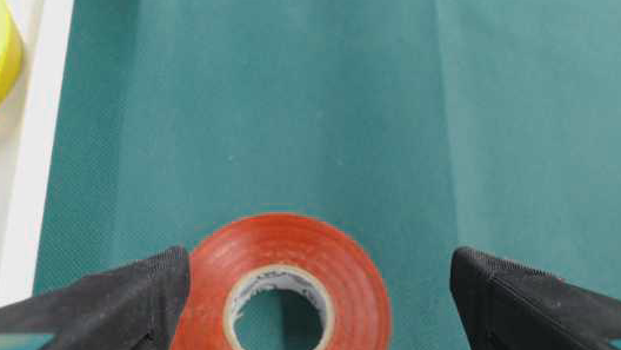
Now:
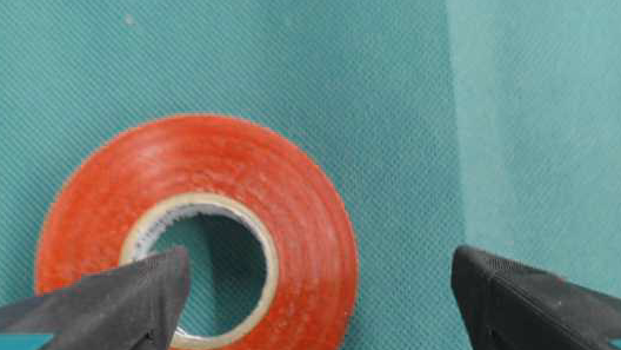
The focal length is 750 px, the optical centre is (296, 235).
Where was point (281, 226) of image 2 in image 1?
[337, 289]
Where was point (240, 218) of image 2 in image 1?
[307, 287]
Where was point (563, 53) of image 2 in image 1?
[533, 190]
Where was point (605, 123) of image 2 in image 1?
[565, 238]
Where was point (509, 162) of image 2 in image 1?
hidden
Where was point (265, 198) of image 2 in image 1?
[326, 270]
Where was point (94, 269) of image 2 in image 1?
[206, 314]
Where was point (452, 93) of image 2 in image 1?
[455, 214]
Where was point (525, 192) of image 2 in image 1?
hidden
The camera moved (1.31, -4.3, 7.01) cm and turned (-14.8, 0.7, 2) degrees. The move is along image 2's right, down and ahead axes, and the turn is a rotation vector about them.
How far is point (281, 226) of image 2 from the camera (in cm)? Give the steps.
In image 1: (337, 289)
Lens distortion: small
With the camera's turn undone = (337, 289) rotated by (14.8, -0.7, -2) degrees = (327, 92)
Parallax in y = 92 - 226 = -134 px
Pixels from centre = 92 - 235 = -143 px
Depth = (focal length × move down - pixels from centre × move ahead) / parallax = (750 × (-4.3) - (-143) × 7.01) / (-134) = (-3225 - (-1002.43)) / (-134) = -2222.57 / (-134) = 16.6 cm
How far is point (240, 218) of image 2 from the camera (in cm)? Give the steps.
In image 1: (307, 287)
Lens distortion: small
With the camera's turn undone = (307, 287) rotated by (14.8, -0.7, -2) degrees = (296, 91)
Parallax in y = 91 - 218 = -127 px
Pixels from centre = 91 - 235 = -144 px
Depth = (focal length × move down - pixels from centre × move ahead) / parallax = (750 × (-4.3) - (-144) × 7.01) / (-127) = (-3225 - (-1009.44)) / (-127) = -2215.56 / (-127) = 17.4 cm
